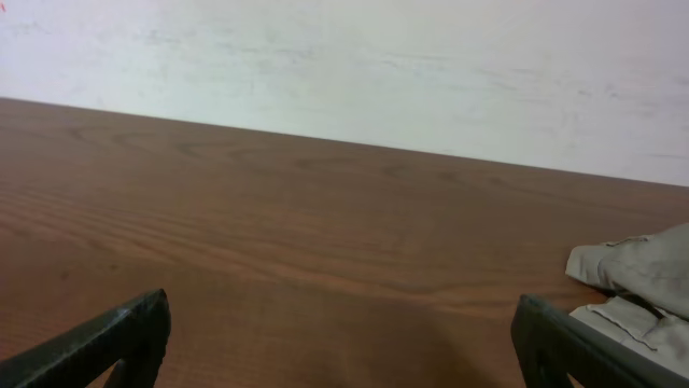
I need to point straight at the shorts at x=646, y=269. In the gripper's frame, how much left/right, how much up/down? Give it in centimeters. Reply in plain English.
The gripper should go 27.8 cm to the right and 12.5 cm down.
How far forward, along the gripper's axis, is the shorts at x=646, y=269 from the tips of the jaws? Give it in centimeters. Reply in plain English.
Still 18.9 cm.
